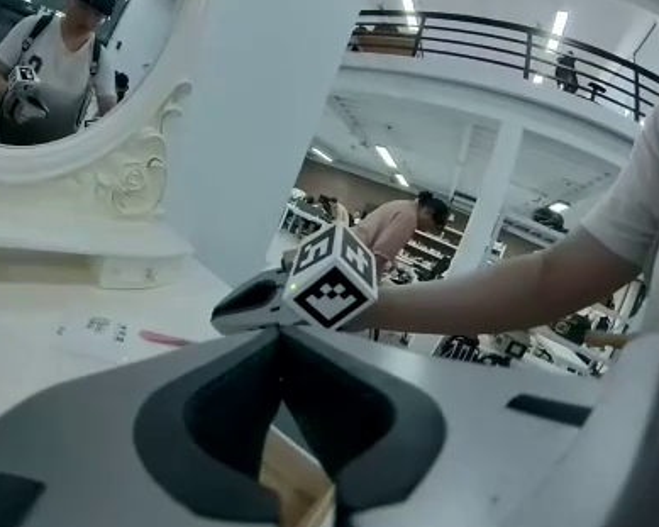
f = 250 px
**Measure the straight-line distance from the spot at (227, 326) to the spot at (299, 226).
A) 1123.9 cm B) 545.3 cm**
B

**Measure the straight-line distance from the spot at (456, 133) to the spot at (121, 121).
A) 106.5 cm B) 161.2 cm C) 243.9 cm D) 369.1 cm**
D

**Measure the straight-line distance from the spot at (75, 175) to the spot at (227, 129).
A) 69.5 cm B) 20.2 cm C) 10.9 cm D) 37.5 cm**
D

